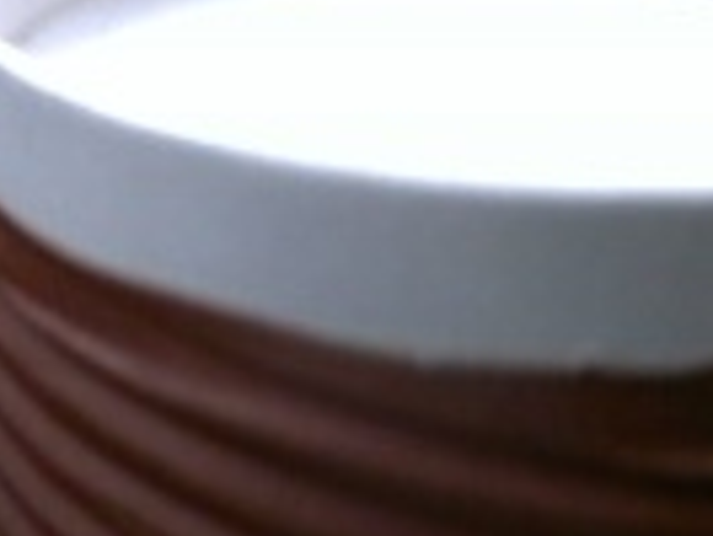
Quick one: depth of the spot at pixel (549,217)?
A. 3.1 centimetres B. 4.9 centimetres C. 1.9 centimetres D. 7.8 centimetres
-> B
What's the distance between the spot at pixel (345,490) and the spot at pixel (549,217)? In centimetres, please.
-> 1.6 centimetres
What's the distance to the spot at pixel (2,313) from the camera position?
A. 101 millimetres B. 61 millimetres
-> B
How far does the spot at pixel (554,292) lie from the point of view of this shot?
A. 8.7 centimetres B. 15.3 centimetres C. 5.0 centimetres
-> C
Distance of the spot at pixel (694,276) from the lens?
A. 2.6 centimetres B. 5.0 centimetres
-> B
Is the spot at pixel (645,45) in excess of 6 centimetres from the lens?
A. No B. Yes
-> B
